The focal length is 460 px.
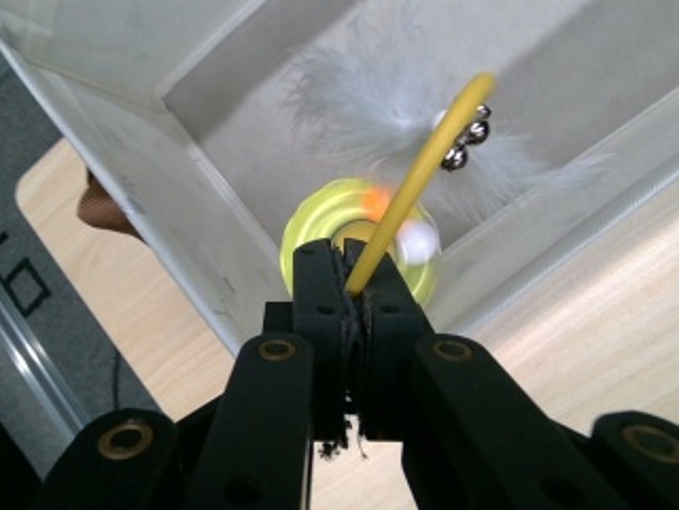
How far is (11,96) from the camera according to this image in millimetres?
1067

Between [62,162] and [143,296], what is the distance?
0.501 feet

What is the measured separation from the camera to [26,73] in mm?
219

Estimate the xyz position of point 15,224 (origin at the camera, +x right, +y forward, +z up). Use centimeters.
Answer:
(-82.1, 109.3, 7.9)

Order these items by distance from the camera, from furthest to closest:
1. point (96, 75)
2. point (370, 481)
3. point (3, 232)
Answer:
point (3, 232) → point (370, 481) → point (96, 75)

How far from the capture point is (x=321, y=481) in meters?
0.42

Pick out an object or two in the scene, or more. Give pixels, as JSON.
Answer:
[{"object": "white feather", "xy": [378, 105]}, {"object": "thin yellow wand", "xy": [421, 177]}]

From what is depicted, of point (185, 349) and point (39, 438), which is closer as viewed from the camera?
point (185, 349)

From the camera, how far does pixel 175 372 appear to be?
429 millimetres

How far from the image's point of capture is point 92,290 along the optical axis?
1.414ft

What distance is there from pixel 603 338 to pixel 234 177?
33.5cm

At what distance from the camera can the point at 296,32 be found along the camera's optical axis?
1.267 ft

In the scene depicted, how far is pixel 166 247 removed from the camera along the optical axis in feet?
0.72

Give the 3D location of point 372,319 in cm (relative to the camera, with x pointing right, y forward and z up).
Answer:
(0.6, 8.5, -1.2)

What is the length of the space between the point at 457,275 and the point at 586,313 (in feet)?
0.50

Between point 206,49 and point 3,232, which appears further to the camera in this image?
point 3,232

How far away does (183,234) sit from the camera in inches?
9.92

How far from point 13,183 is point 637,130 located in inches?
50.03
